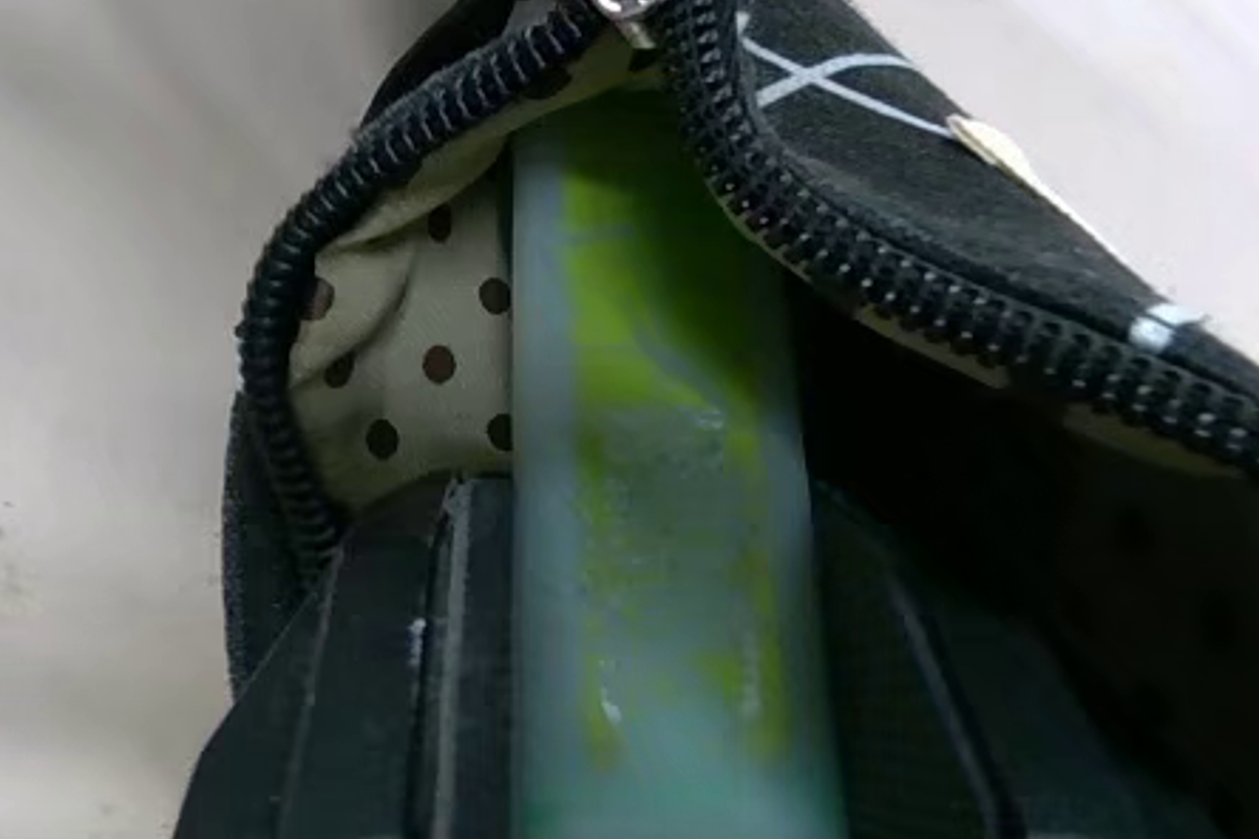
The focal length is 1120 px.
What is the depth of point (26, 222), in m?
0.143
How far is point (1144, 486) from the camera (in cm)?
6.6
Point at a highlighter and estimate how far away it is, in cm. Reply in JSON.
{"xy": [656, 531], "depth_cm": 7.9}
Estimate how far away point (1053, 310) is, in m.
0.061
